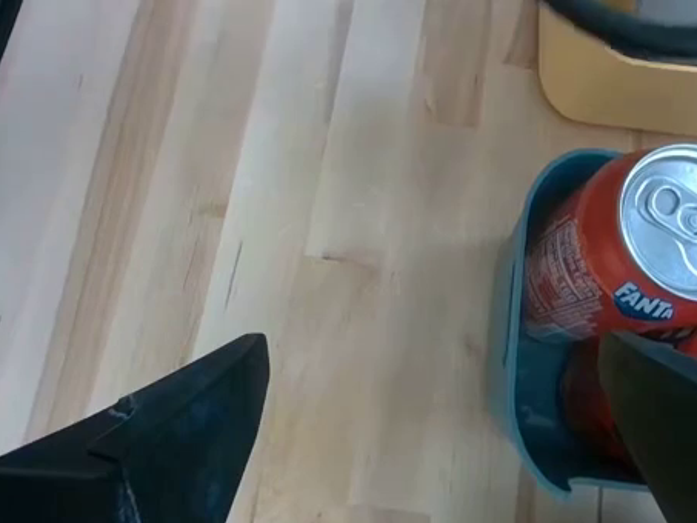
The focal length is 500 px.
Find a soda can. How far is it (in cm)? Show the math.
Pixel: (650, 251)
Endpoints: (633, 153), (654, 327)
Size in the image = sqrt((654 - 633)^2 + (327 - 153)^2) = 175 px
Real size ≈ 6.0 cm
Distance from the camera = focal length * real size / size in the image = 500 * 6.0 / 175 = 17.1 cm
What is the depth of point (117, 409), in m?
0.070
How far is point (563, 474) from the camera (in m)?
0.213
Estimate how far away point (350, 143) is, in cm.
28.7
